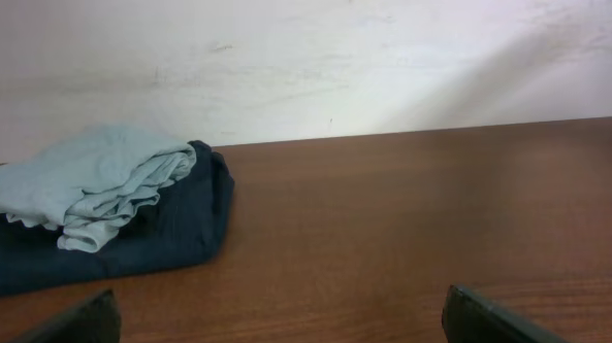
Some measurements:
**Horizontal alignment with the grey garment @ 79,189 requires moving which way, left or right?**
left

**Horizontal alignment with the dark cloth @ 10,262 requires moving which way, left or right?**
left

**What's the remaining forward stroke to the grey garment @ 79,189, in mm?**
about 215 millimeters

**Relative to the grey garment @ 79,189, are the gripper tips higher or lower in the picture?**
lower

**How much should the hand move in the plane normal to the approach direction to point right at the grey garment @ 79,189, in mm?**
196 millimeters left and 71 millimeters down

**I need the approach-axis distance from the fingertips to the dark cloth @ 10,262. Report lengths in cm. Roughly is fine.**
about 18 centimeters

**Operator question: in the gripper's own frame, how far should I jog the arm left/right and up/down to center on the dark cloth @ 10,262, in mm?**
256 millimeters left and 129 millimeters down

